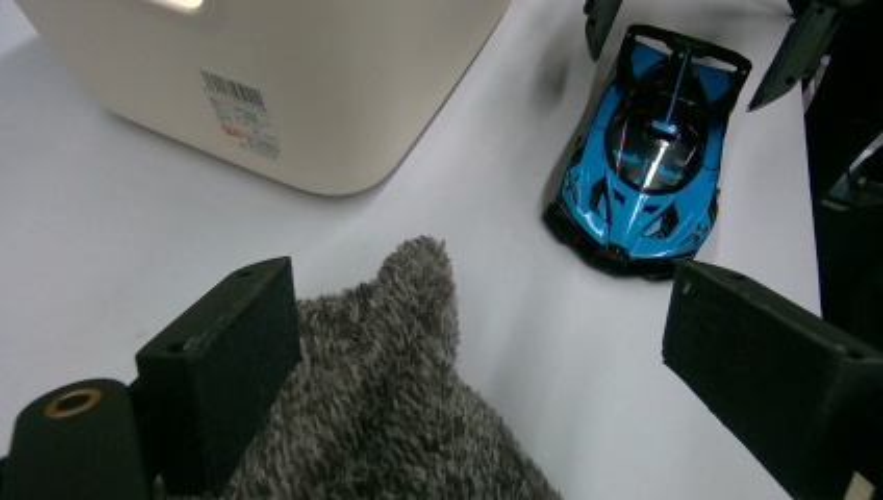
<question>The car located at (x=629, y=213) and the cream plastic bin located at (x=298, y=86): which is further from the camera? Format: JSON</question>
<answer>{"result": "car"}</answer>
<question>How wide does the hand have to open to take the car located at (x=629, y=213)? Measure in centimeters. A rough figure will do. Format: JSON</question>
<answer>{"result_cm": 6}</answer>
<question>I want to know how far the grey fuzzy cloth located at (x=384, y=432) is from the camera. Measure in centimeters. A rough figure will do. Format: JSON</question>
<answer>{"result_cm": 11}</answer>
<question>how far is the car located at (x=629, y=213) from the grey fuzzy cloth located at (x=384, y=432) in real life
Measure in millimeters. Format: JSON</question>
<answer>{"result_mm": 138}</answer>
